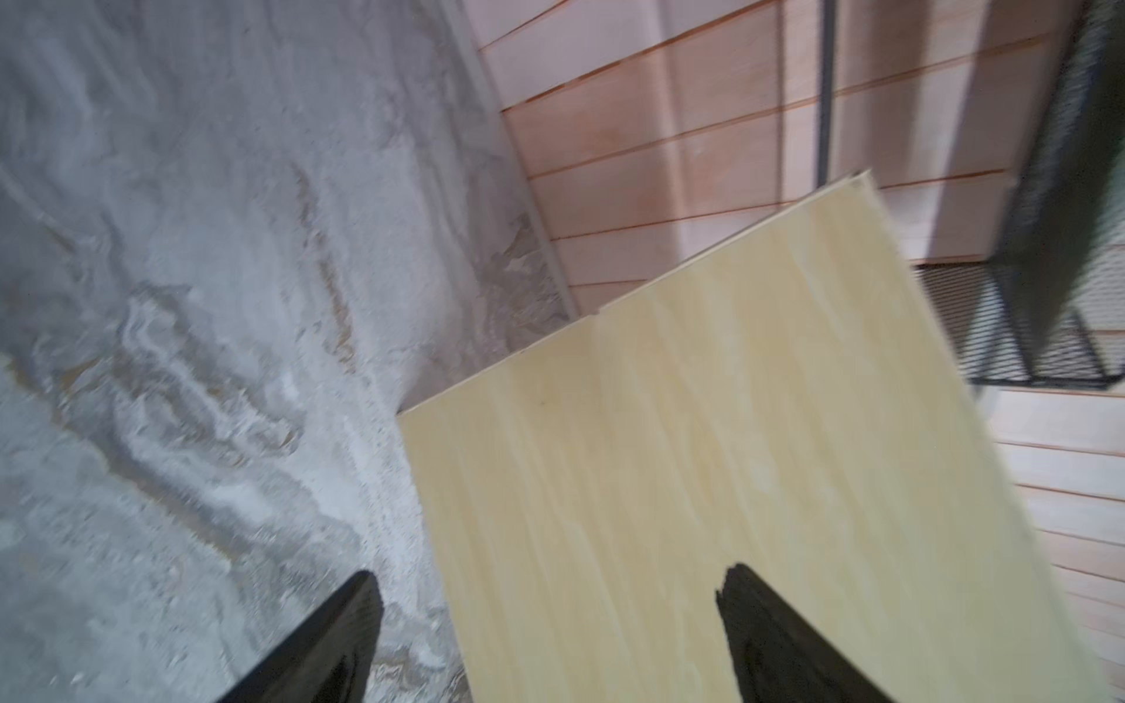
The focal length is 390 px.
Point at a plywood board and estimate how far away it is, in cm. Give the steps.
Position in the image: (744, 418)
Edges: (469, 675), (986, 435)
Size in pixels = sqrt((986 - 469)^2 + (675 - 435)^2) = 570 px
Actual size: about 27.8 cm
Distance from the camera = focal length * actual size / size in pixels = 390 * 27.8 / 570 = 19.0 cm
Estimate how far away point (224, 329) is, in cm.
21.0
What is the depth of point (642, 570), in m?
0.198
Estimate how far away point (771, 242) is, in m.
0.175
